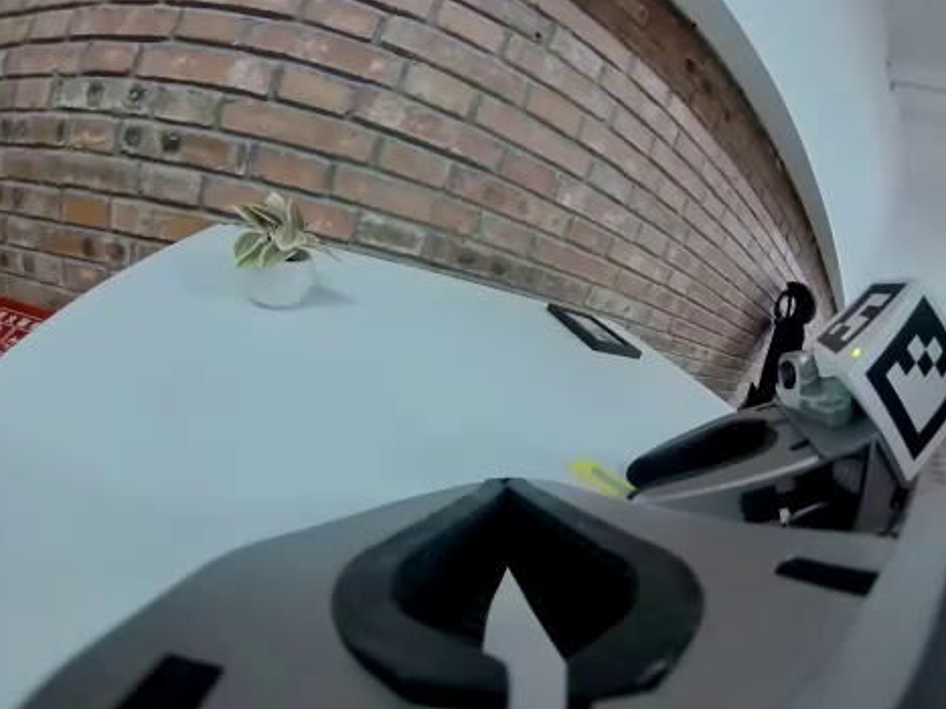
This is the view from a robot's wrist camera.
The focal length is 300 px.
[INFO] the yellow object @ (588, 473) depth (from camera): 19.2 centimetres
